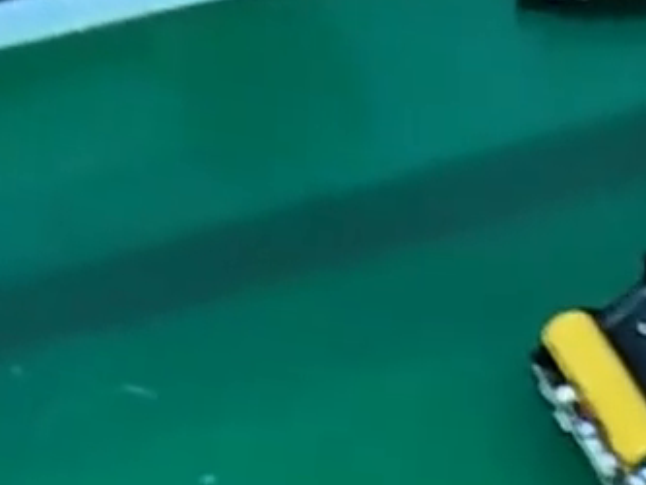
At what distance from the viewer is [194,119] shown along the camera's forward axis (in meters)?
1.095

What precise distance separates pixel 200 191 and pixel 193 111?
7.7 centimetres

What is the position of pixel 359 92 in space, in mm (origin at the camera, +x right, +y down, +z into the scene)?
(33, -135, 1130)

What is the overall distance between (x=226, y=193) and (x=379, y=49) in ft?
0.617

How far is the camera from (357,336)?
22.32 inches

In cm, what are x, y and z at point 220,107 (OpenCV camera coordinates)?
(-8.9, -11.8, 110.3)

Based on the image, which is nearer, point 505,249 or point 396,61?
point 505,249

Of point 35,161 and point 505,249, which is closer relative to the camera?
point 505,249

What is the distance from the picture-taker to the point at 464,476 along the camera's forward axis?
546 mm

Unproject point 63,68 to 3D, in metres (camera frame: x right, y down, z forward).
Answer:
(-0.206, -0.138, 1.011)

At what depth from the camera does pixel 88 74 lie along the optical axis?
1.027m

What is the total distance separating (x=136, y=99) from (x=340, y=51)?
0.185 meters

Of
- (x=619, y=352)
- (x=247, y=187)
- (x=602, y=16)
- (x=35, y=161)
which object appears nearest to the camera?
(x=619, y=352)

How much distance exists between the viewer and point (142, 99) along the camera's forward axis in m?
1.066

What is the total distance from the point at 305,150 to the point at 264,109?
2.17 inches

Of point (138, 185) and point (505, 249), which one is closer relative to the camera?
point (505, 249)

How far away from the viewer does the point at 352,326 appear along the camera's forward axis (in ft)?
1.868

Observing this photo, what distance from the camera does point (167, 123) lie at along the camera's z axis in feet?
3.562

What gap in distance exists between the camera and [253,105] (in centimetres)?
111.4

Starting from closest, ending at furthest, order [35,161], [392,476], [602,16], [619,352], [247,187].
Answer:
[619,352] → [392,476] → [602,16] → [35,161] → [247,187]

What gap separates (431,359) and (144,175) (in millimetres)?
579

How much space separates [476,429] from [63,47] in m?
0.582

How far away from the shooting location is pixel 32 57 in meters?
0.989
